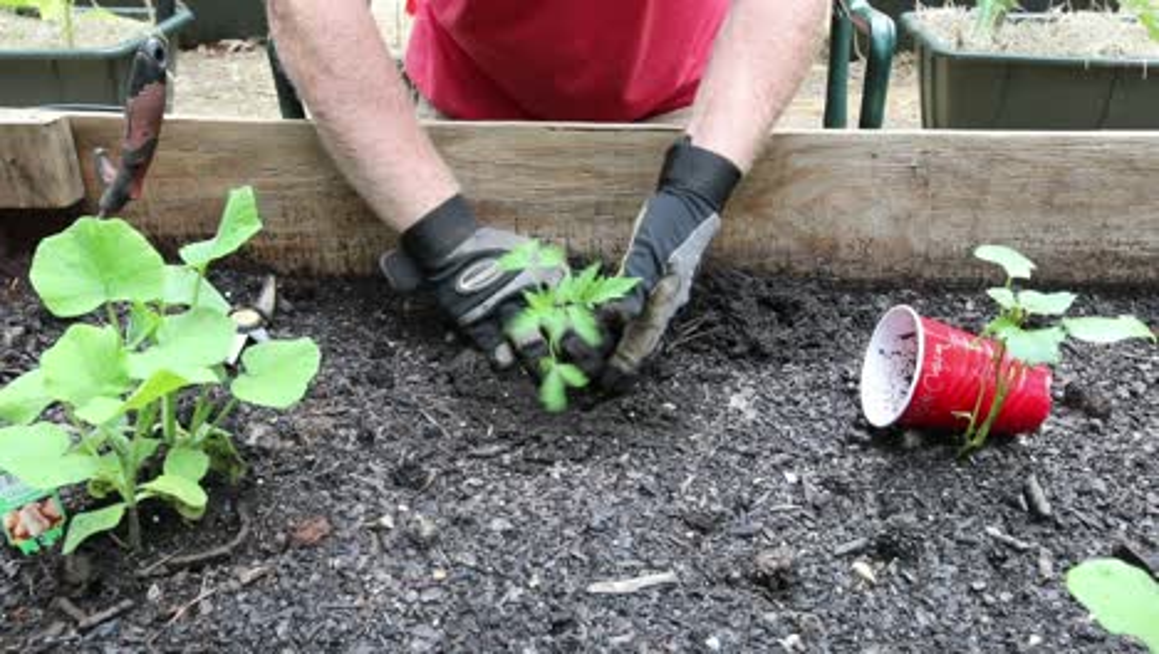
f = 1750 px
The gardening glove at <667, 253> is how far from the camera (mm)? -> It's about 1423 millimeters away.
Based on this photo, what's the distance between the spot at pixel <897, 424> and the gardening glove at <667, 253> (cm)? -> approx 23.5 centimeters
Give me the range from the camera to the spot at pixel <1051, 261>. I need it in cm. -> Maybe 153.8 centimeters.
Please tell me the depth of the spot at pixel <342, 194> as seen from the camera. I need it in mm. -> The depth is 1518 millimeters.
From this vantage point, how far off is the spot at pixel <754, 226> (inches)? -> It's roughly 60.3 inches from the lens.
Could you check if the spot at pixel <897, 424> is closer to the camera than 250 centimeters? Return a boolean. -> true
